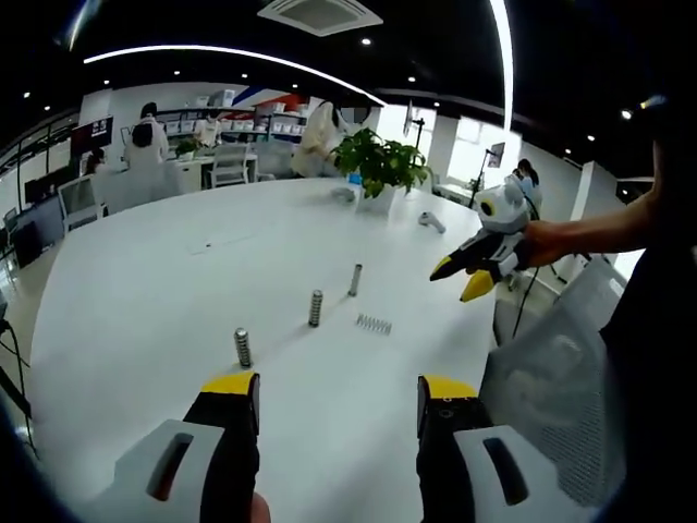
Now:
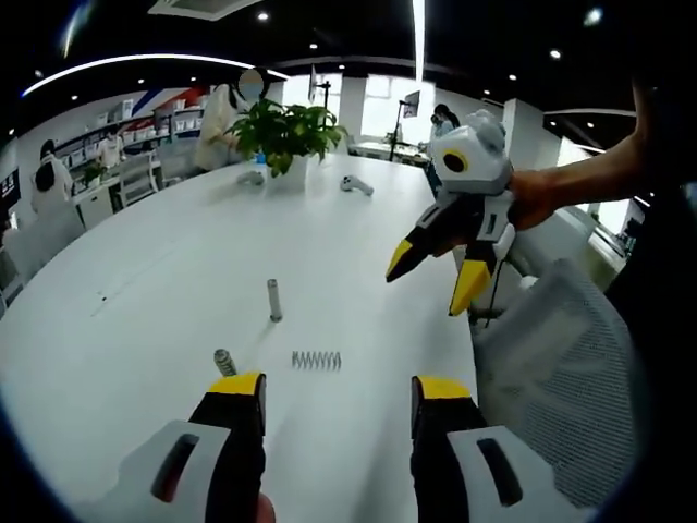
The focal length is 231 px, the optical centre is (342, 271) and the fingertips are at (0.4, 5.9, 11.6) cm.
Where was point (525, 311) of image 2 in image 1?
[533, 332]
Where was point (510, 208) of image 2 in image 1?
[517, 244]
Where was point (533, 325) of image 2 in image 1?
[536, 343]
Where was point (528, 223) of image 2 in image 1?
[539, 261]
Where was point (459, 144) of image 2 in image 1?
[490, 196]
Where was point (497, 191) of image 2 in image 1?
[511, 231]
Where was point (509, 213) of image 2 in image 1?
[516, 246]
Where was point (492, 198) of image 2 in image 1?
[508, 236]
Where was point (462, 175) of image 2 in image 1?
[490, 218]
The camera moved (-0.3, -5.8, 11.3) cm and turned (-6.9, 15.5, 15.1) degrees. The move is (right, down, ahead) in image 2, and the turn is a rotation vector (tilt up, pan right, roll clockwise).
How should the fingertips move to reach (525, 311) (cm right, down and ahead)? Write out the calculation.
In image 1: (533, 332)
Lens distortion: too large to triangulate
Estimated depth ≈ 20.9 cm
Right of the camera ≈ 22.0 cm
Down from the camera ≈ 4.7 cm
From the fingertips = (right, down, depth) - fingertips = (22.0, 4.7, 20.9) - (0.4, 5.9, 11.6) = (21.6, -1.2, 9.3) cm
If I closed now, would that point be between the fingertips? no
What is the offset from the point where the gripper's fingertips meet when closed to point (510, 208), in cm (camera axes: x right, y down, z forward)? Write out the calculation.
In image 1: (517, 244)
Lens distortion: too large to triangulate
Estimated depth ≈ 16.7 cm
Right of the camera ≈ 15.7 cm
Down from the camera ≈ -5.9 cm
From the fingertips = (right, down, depth) - fingertips = (15.7, -5.9, 16.7) - (0.4, 5.9, 11.6) = (15.3, -11.8, 5.1) cm
If I closed now, would that point be between the fingertips? no
